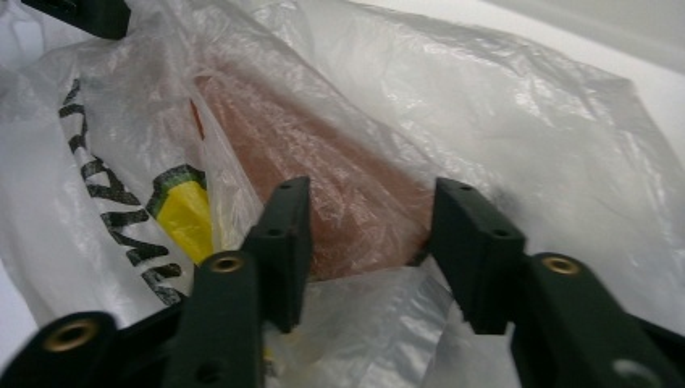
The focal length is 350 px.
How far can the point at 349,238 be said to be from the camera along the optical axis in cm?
13.1

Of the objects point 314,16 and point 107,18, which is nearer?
point 107,18

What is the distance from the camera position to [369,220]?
134 mm

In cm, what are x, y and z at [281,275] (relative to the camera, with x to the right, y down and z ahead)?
(-1.3, 1.8, 7.5)

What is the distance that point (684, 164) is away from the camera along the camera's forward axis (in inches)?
7.25

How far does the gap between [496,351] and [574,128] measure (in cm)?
14.0

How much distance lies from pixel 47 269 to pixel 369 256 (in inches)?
6.18

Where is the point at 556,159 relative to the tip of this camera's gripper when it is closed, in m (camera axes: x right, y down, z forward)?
(0.107, -0.025, 0.077)

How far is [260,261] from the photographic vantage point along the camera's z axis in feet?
0.247

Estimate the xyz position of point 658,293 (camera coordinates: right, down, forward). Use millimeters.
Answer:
(131, 41, 145)

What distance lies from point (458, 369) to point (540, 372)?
0.072 metres

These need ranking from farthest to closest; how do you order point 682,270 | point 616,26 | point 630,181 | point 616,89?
1. point 616,26
2. point 616,89
3. point 630,181
4. point 682,270

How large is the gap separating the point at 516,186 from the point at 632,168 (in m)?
0.064

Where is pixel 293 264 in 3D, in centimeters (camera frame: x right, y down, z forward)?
(-1.1, 1.5, 7.7)

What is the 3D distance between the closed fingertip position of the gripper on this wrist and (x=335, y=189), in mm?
38

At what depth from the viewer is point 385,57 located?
0.231m

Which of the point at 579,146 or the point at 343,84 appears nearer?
the point at 579,146

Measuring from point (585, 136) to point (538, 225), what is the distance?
0.069m

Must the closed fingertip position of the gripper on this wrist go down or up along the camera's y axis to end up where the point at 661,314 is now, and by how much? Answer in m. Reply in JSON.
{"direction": "down", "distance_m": 0.041}

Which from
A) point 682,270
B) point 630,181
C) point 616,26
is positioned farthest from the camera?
point 616,26

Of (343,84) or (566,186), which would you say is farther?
(343,84)

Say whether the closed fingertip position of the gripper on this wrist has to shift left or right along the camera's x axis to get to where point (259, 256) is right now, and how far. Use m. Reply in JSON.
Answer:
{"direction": "left", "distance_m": 0.027}

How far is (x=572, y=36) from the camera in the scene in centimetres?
24.7

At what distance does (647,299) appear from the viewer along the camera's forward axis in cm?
14.3

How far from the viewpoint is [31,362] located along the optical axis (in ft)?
0.169

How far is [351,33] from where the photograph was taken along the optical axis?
246 mm

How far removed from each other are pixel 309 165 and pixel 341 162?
1.5 cm
